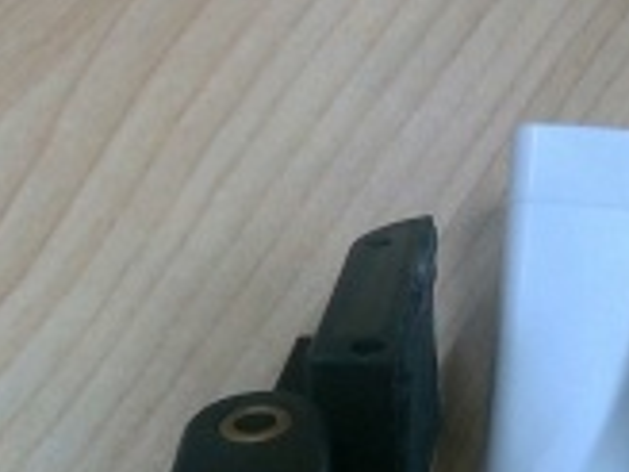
which farther the spot at pixel (44,255) vs the white rectangular stick at (577,362): the spot at pixel (44,255)
the spot at pixel (358,97) camera distance: 134 mm
depth reading for the spot at pixel (189,366): 119 mm
